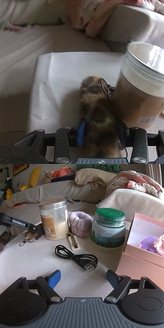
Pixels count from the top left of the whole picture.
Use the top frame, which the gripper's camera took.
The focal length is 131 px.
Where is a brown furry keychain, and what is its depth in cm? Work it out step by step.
Pixel: (98, 115)
Edge pixels: (81, 117), (115, 116)
Size in pixels = √((115 - 81)² + (117 - 116)²) = 34 px
True size ≈ 3.7 cm
Distance = focal length · true size / size in pixels = 131 · 3.7 / 34 = 14.3 cm
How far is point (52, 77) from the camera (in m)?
0.225
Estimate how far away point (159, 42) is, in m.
0.342
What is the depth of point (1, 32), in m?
0.523
